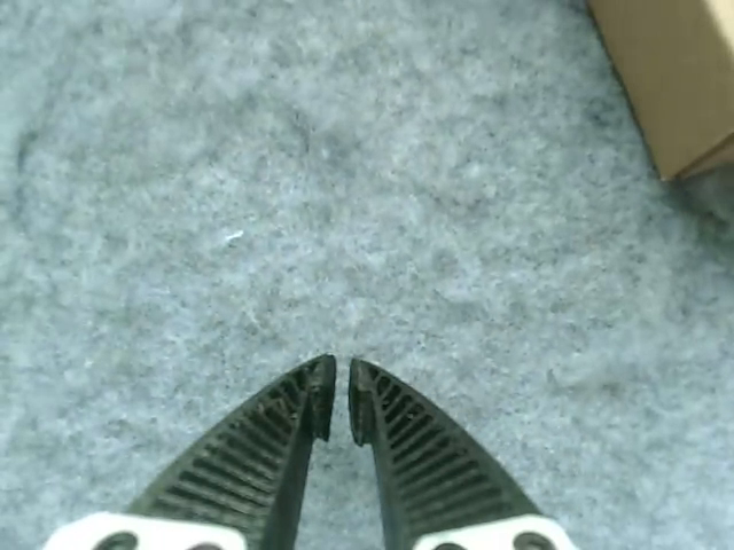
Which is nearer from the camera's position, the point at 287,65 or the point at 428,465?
the point at 428,465

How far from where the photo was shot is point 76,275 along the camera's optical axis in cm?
14.5

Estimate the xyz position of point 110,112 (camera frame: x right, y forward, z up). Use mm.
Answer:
(-79, 152, 48)

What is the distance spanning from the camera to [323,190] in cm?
14.4

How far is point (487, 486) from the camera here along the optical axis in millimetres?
85

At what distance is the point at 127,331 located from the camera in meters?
0.141

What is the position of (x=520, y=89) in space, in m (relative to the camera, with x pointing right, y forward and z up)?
(0.039, 0.144, 0.052)

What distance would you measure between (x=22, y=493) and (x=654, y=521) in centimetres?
16.2

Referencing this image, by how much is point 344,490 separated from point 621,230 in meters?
0.098

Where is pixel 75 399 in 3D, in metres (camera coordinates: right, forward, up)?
(-0.082, 0.139, -0.033)

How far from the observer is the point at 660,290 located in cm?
13.4

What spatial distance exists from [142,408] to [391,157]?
0.095 meters

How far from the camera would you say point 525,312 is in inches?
5.32

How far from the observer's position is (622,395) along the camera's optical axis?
130 millimetres

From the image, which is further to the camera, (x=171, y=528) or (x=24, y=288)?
(x=24, y=288)

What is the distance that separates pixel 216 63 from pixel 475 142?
0.260ft

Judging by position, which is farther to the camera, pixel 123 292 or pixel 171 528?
pixel 123 292

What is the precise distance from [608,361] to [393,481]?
0.072m

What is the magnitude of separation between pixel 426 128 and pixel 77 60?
10.7 centimetres

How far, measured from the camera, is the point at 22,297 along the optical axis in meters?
0.144

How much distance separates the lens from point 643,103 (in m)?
0.134
